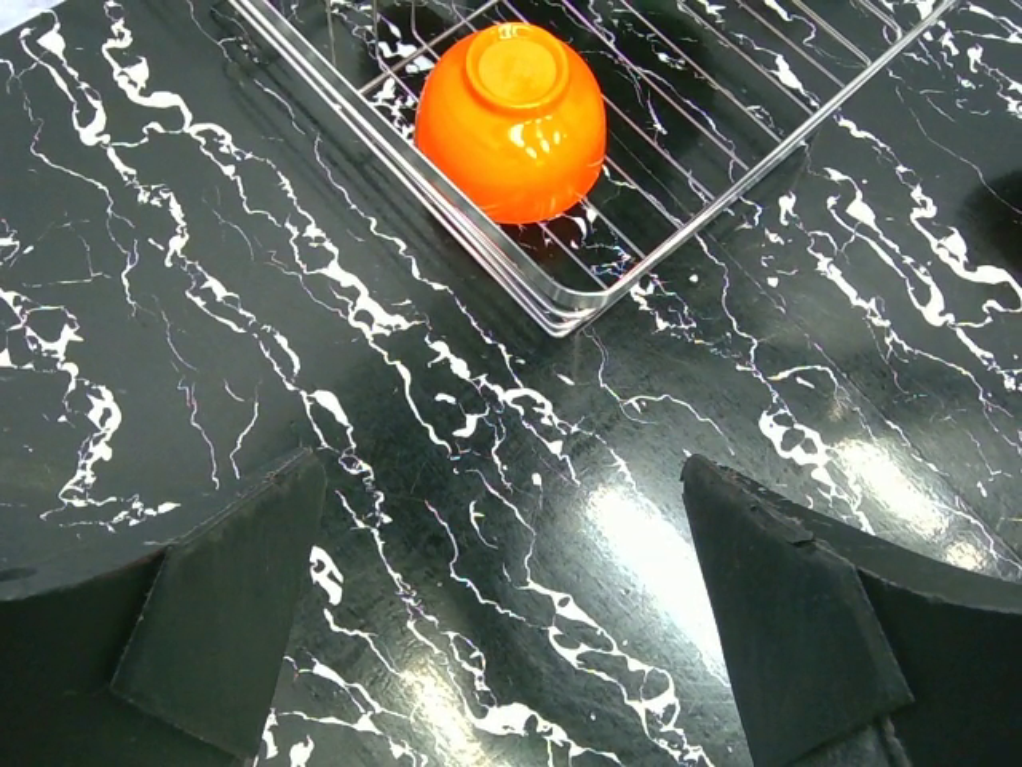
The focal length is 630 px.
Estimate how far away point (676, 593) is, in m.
0.33
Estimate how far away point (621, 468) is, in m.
0.35
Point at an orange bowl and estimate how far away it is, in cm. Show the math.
Pixel: (508, 120)
Edges: (448, 53), (589, 189)
Apparent size = √((589 − 448)² + (189 − 53)²) = 196 px
Real size ≈ 10.2 cm
Distance = focal length × real size ÷ apparent size = 630 × 10.2 ÷ 196 = 32.8 cm
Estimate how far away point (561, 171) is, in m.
0.33
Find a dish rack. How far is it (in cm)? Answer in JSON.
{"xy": [719, 87], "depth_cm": 41.4}
